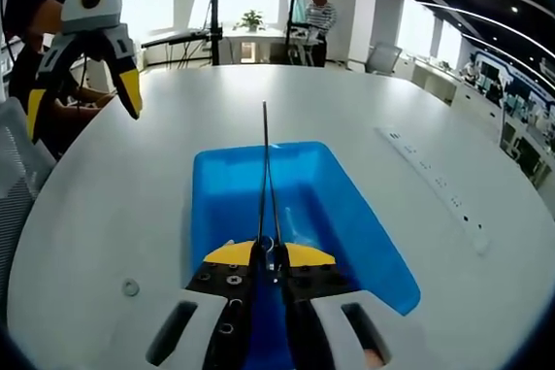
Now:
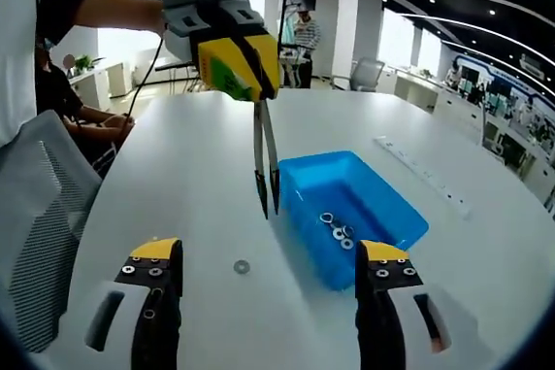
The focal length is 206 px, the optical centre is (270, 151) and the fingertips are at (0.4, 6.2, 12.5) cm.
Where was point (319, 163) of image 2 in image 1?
[271, 157]
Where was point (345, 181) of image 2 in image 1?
[312, 186]
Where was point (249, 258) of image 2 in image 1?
[141, 277]
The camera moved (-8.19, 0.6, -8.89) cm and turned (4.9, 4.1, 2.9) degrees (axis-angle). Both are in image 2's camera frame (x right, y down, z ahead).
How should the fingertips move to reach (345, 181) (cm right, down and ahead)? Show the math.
Match in image 1: (312, 186)
Lens distortion: too large to triangulate
Depth by eye ~ 29.7 cm
Right of the camera ~ 11.4 cm
Down from the camera ~ 4.5 cm
From the fingertips = (right, down, depth) - fingertips = (11.4, 4.5, 29.7) - (0.4, 6.2, 12.5) = (11.0, -1.7, 17.2) cm
Would closing now pinch that exact spot? no
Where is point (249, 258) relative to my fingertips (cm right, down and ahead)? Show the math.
Match in image 1: (141, 277)
Lens distortion: too large to triangulate
Depth by eye ~ 19.0 cm
Right of the camera ~ -2.2 cm
Down from the camera ~ 11.0 cm
From the fingertips = (right, down, depth) - fingertips = (-2.2, 11.0, 19.0) - (0.4, 6.2, 12.5) = (-2.6, 4.8, 6.5) cm
Would closing now pinch that exact spot? no
